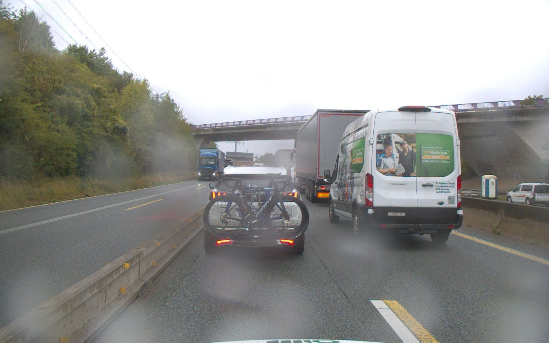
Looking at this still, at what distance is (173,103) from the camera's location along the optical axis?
65.7 m

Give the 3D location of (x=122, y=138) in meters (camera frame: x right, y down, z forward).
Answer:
(-13.06, -2.43, 38.57)

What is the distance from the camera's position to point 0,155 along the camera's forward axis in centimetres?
1037

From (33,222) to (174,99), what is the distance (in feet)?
179

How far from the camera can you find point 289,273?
699 centimetres

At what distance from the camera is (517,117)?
50156 mm

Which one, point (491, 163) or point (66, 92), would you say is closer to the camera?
point (66, 92)

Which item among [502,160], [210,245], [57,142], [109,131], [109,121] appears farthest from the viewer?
[502,160]

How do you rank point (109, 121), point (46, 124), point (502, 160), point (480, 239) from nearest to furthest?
point (480, 239) → point (46, 124) → point (109, 121) → point (502, 160)

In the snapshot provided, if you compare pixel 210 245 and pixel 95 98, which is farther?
pixel 95 98

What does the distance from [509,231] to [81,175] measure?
28.7 m

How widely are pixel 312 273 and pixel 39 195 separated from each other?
17206 mm

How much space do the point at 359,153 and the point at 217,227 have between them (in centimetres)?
426

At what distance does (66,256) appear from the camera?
25.7 ft

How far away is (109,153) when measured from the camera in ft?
111

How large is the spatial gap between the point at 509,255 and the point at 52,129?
26.7 m

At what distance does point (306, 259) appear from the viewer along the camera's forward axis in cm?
710

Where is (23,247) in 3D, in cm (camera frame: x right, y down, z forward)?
(-477, 141, 863)

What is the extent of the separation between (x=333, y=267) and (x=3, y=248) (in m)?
6.08

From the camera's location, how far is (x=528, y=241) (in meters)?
10.4

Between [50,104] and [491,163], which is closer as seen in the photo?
[50,104]

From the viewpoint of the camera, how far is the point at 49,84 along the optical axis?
35.0m

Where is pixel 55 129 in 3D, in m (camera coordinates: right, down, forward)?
(-13.47, -2.27, 27.88)
